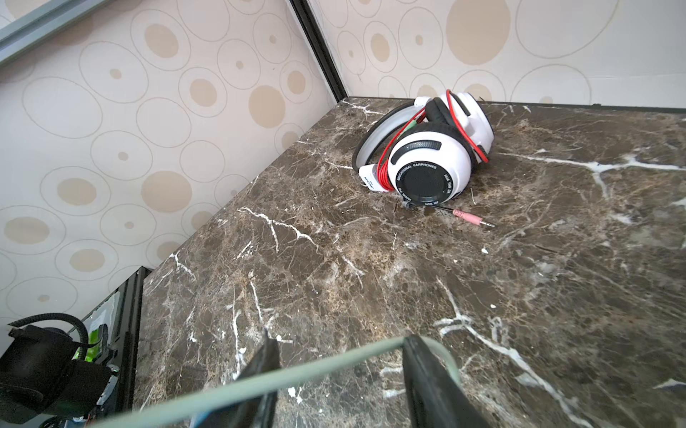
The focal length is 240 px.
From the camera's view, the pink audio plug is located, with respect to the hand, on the right.
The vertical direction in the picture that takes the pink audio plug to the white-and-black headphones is up.
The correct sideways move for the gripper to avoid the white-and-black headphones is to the left.
